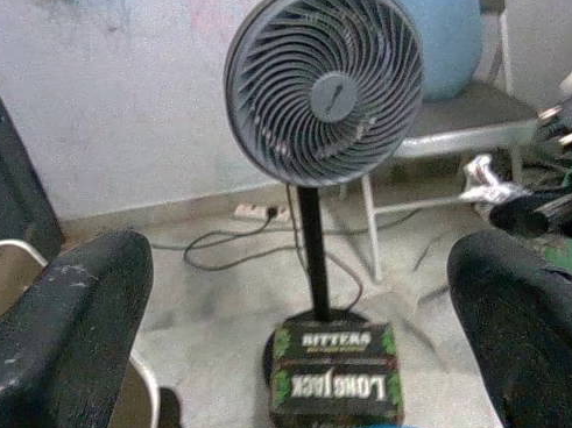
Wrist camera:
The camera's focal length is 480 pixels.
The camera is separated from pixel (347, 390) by 33.0 inches.
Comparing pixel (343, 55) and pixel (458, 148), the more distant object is pixel (458, 148).
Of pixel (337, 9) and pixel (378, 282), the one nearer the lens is pixel (337, 9).
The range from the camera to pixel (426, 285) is 46.9 inches.
